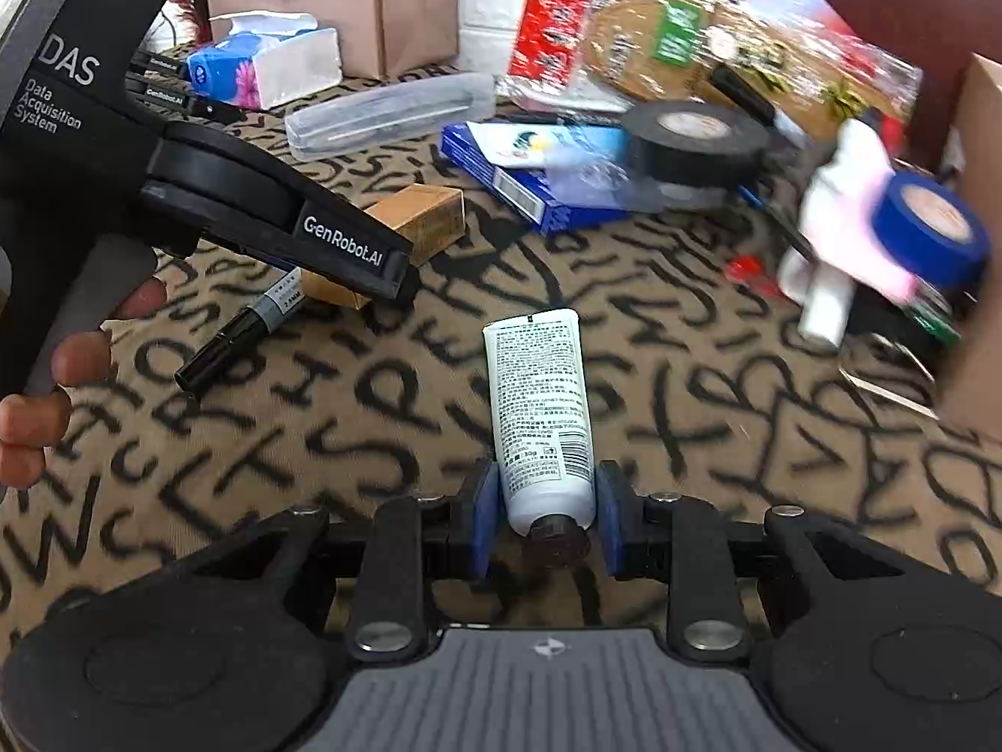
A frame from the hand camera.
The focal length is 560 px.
width of the white tube? Measure in cm. Answer in JSON.

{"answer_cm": 2.4}

